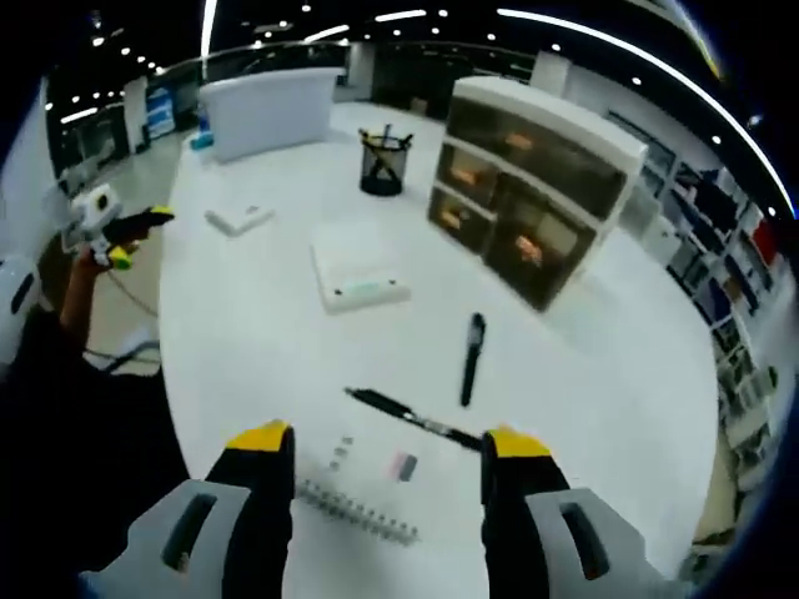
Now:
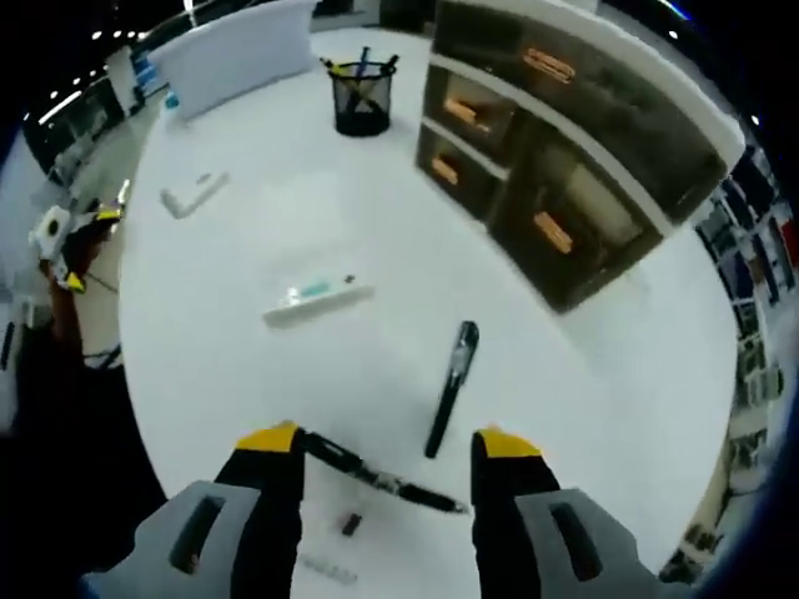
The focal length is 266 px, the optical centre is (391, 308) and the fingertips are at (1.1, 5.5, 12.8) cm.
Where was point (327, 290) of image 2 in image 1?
[376, 288]
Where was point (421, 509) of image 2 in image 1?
[465, 451]
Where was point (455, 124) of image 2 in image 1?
[458, 185]
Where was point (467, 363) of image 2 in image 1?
[480, 339]
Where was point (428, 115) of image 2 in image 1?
[439, 179]
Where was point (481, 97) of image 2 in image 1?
[476, 166]
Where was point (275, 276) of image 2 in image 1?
[333, 277]
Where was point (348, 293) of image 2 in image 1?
[392, 292]
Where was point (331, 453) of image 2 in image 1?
[387, 401]
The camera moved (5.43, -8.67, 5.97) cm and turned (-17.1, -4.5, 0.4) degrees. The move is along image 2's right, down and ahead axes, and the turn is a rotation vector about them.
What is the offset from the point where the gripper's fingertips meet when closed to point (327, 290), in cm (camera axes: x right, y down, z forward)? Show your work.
Same point in image 1: (376, 288)
Lens distortion: small
With the camera's turn undone = (376, 288) rotated by (17.1, 4.5, -0.4) degrees = (396, 204)
Parallax in y = 204 - 290 = -86 px
Pixels from centre = 204 - 308 = -104 px
Depth = (focal length * move down - pixels from centre * move ahead) / parallax = (266 * (-8.67) - (-104) * 5.97) / (-86) = (-2306.22 - (-620.88)) / (-86) = -1685.34 / (-86) = 19.6 cm
Right of the camera ≈ -4.9 cm
Down from the camera ≈ -1.4 cm
From the fingertips = (right, down, depth) - fingertips = (-4.9, -1.4, 19.6) - (1.1, 5.5, 12.8) = (-6.0, -6.9, 6.8) cm
Would the fingertips close on that exact spot? no
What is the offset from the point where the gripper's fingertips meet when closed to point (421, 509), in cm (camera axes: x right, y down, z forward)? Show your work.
Same point in image 1: (465, 451)
Lens distortion: too large to triangulate
Depth by eye ≈ 14.8 cm
Right of the camera ≈ 2.1 cm
Down from the camera ≈ 14.4 cm
From the fingertips = (right, down, depth) - fingertips = (2.1, 14.4, 14.8) - (1.1, 5.5, 12.8) = (1.0, 8.9, 2.0) cm
Would the fingertips close on that exact spot? no
